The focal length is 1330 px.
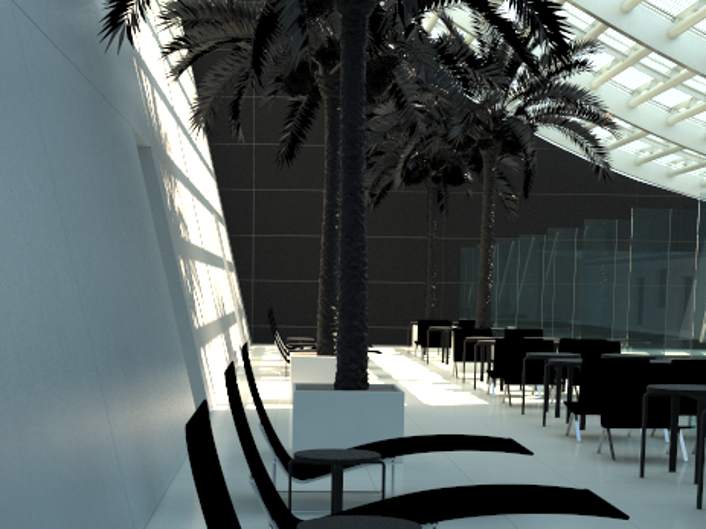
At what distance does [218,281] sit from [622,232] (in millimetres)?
8646

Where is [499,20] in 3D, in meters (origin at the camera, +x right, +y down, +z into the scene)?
(1.43, -2.35, 13.59)

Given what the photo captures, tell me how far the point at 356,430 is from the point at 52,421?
5859 millimetres

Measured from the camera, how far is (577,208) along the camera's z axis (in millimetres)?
37496

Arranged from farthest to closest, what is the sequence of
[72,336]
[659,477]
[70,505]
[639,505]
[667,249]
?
[667,249] > [659,477] > [639,505] > [72,336] > [70,505]

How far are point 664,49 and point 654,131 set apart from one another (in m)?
6.33

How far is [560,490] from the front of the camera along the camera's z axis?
7363mm

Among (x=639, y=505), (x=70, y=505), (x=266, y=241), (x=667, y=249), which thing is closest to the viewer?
(x=70, y=505)

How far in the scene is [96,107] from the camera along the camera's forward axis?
37.1ft

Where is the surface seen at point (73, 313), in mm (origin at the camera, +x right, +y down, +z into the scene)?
(-1599, 280, 7630)

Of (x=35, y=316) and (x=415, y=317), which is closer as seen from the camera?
(x=35, y=316)

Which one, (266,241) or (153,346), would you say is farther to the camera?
(266,241)

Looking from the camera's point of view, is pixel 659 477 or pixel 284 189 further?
pixel 284 189

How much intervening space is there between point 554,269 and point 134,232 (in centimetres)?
1260

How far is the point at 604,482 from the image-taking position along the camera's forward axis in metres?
10.9

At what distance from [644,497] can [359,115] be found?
452cm

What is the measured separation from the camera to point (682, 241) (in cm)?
1720

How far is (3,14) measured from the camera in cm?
765

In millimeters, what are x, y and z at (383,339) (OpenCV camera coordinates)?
(845, 2086, 37151)

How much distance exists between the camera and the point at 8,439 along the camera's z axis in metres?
5.26

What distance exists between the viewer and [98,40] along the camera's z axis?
12724 millimetres

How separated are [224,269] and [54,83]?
20845mm

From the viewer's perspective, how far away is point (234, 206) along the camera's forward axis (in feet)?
121
